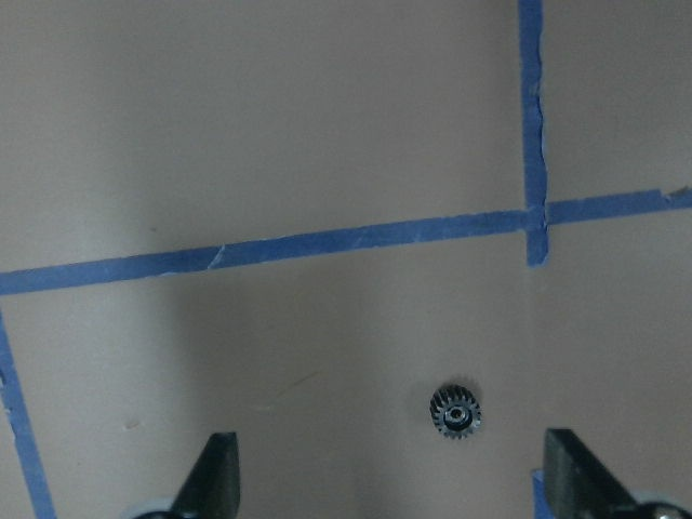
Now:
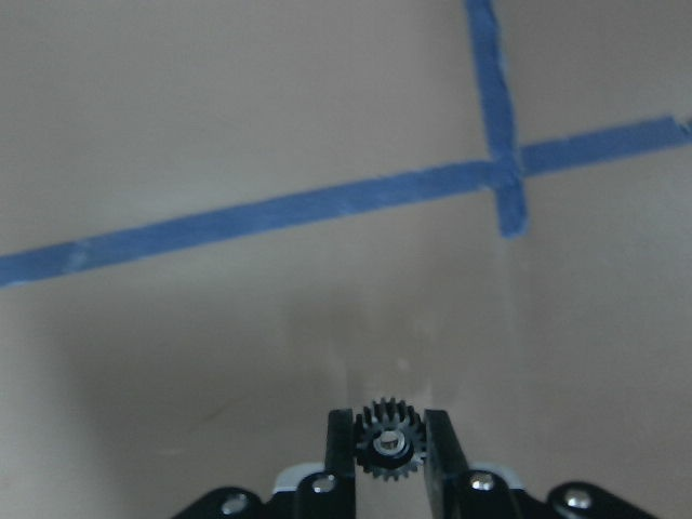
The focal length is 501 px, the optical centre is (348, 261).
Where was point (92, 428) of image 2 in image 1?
[211, 384]
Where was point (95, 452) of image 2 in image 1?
[211, 402]
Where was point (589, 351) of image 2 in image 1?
[584, 355]
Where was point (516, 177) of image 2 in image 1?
[543, 224]
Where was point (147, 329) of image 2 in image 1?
[262, 313]
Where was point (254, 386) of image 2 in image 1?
[335, 361]
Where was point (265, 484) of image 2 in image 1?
[334, 435]
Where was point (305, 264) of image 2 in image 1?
[383, 275]
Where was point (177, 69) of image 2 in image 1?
[309, 129]
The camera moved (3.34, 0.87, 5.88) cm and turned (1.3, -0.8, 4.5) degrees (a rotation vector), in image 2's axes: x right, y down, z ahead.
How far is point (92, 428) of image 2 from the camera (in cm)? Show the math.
In image 1: (211, 384)
Lens distortion: small
Corrected for the turn = (211, 384) rotated by (-1.3, 0.8, -4.5) degrees = (228, 406)
Shift in x = 228 - 92 = 136 px
Pixels from centre = 228 - 348 = -120 px
Depth = (focal length * move right - pixels from centre * move ahead) / shift = (501 * 3.34 - (-120) * 5.88) / 136 = (1673.34 - (-705.6)) / 136 = 2378.94 / 136 = 17.5 cm
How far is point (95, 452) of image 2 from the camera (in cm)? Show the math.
In image 1: (211, 402)
Lens distortion: small
Corrected for the turn = (211, 402) rotated by (-1.3, 0.8, -4.5) degrees = (230, 424)
Shift in x = 230 - 95 = 135 px
Pixels from centre = 230 - 348 = -118 px
Depth = (focal length * move right - pixels from centre * move ahead) / shift = (501 * 3.34 - (-118) * 5.88) / 135 = (1673.34 - (-693.84)) / 135 = 2367.18 / 135 = 17.5 cm
